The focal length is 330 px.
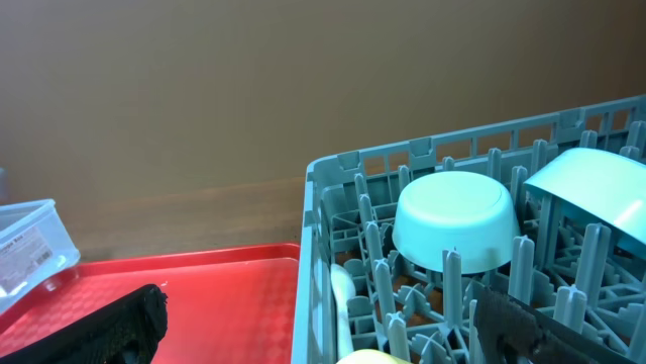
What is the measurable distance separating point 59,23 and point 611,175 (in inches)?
31.93

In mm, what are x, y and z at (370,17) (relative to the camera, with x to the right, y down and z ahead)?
(82, -260, 521)

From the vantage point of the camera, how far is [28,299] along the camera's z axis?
44.1cm

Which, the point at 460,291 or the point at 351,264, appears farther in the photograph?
the point at 351,264

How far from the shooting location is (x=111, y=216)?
672mm

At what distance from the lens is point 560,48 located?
0.51 meters

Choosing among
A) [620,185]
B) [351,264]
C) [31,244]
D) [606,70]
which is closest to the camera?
[620,185]

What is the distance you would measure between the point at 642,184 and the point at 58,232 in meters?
0.69

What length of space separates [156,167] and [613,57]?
0.84 m

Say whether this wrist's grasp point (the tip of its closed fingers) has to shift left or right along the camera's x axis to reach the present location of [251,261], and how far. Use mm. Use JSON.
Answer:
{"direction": "left", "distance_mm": 89}

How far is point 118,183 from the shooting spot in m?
0.72

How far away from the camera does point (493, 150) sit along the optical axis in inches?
16.04

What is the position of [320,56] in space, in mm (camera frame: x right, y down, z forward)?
(1, -212, 556)

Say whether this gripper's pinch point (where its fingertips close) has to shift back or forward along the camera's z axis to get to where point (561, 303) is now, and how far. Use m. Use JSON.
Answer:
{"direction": "forward", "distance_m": 0.105}

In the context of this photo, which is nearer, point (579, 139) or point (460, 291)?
point (460, 291)

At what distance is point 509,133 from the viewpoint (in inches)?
16.63

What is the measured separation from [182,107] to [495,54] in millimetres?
559

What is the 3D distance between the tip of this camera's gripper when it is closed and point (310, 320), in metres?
0.12

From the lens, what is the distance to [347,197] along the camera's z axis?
443 mm

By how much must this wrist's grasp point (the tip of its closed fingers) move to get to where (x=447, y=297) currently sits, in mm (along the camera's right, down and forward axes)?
(99, 55, 157)

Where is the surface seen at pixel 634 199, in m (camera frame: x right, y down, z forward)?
(0.209, 0.012, 0.215)

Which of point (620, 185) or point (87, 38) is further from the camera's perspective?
point (87, 38)

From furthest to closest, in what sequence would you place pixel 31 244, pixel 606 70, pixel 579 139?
pixel 606 70 > pixel 31 244 > pixel 579 139

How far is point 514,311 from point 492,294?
0.035ft

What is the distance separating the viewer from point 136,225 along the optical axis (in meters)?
0.61

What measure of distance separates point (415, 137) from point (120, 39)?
55.9cm

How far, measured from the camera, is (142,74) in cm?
60.5
